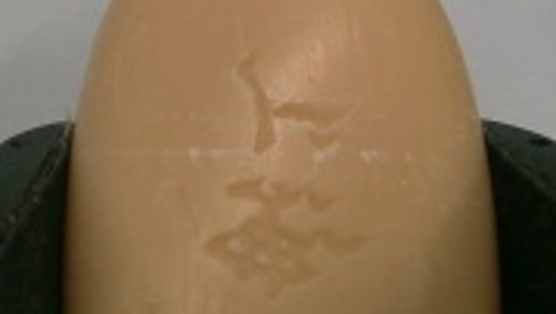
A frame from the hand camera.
Query: Tell me how far it is between the spot at pixel (343, 54) and the spot at pixel (147, 38).
1) 2.4 centimeters
2) 1.2 centimeters
Result: 1
Query: Tell me the distance between the camera and the spot at pixel (489, 303).
1) 8.6 centimeters
2) 2.1 centimeters
3) 1.0 centimeters
4) 4.2 centimeters
Result: 1
Query: How far away does the spot at pixel (225, 104) sit from the point where this was shot?
1) 7.9 centimeters
2) 11.8 centimeters
Result: 1
Query: For this image, is the spot at pixel (147, 38) less than 14 centimeters away from the camera?
1) No
2) Yes
Result: 2
Query: Can you tell if the spot at pixel (343, 54) is more than 6 centimeters away from the camera?
1) No
2) Yes
Result: 2
Query: Tell me how far it is between the spot at pixel (535, 38) and the spot at pixel (225, 104).
1) 5.2 centimeters
2) 14.1 centimeters
3) 8.5 centimeters
Result: 2
Query: Estimate how far from the lens the spot at pixel (399, 200) is.
1) 17.3 centimeters
2) 7.9 centimeters
Result: 2
Query: What's the as-the-crow-flies distance from the spot at pixel (399, 200) to the spot at pixel (284, 10)?
1) 2.7 centimeters
2) 1.3 centimeters
Result: 1
